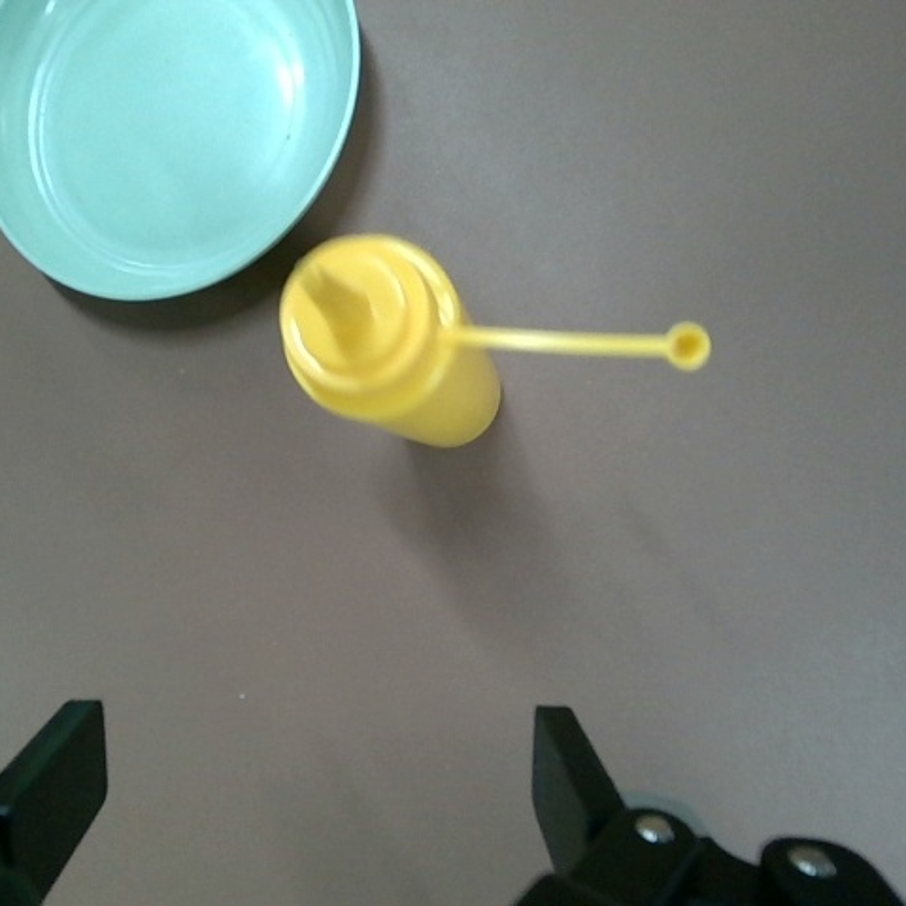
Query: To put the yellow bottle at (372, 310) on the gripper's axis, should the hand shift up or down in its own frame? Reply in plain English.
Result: In the end effector's frame, the vertical direction toward the yellow bottle at (372, 310) is up.
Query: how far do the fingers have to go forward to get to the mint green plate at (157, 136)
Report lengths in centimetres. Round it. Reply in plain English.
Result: Along the tool axis, the mint green plate at (157, 136) sits beyond the tool tip by 22 cm.
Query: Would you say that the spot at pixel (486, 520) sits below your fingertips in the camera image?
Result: No.
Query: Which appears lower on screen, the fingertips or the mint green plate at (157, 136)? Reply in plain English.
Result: The fingertips are lower in the picture.
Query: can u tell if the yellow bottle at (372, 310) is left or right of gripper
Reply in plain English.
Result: To line up with the yellow bottle at (372, 310), the gripper must shift right.
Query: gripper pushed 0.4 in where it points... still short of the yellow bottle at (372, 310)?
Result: Yes
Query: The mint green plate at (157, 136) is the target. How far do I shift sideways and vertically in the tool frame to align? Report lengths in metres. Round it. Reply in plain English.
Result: Aligning the claw with the mint green plate at (157, 136) in the gripper frame takes 0.09 m left and 0.19 m up.
